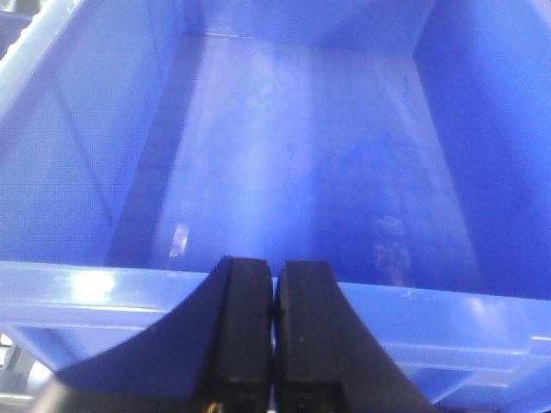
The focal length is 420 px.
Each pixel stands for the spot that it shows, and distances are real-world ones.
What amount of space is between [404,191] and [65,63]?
1.016 feet

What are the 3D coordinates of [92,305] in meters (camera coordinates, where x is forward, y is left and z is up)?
(0.147, 0.059, -0.041)

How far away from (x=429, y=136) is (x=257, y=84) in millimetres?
203

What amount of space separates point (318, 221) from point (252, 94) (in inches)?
7.36

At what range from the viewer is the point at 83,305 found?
146mm

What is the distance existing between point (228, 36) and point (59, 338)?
1.469 ft

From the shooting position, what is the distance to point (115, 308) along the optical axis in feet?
0.483

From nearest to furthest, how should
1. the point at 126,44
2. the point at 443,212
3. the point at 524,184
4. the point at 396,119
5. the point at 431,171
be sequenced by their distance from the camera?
the point at 524,184, the point at 126,44, the point at 443,212, the point at 431,171, the point at 396,119

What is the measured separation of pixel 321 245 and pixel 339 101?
20.3 centimetres

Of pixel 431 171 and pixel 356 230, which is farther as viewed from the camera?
pixel 431 171

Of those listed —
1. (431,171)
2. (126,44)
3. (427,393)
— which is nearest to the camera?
(427,393)

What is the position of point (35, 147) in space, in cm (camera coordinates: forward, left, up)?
(23.0, 12.3, 2.1)

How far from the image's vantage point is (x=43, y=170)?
239 millimetres

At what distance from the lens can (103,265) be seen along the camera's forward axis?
33.6cm

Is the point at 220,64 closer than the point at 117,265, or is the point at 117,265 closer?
the point at 117,265

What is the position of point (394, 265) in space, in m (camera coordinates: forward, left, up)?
(0.360, -0.109, -0.067)

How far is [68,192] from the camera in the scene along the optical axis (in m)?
0.270

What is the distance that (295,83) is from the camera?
1.681 feet

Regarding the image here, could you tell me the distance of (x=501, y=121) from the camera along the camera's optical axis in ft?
1.163

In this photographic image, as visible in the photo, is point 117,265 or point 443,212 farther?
point 443,212

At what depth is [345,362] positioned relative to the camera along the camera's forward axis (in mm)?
74

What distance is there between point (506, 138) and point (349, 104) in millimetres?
187

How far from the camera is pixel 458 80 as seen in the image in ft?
1.432
